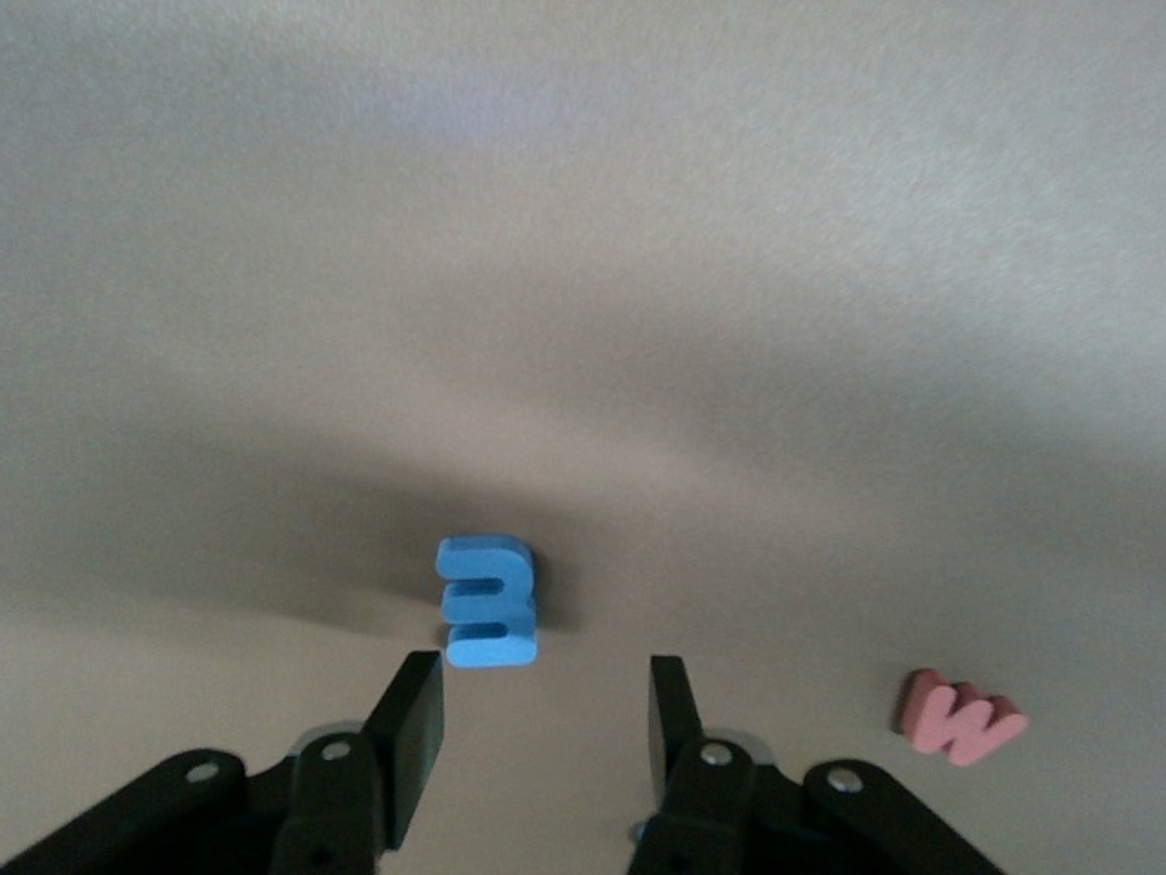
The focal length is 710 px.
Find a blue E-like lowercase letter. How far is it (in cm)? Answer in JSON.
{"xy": [487, 598], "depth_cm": 18.2}
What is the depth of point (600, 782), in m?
0.22
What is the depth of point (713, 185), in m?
0.15
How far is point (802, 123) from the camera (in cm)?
15.0
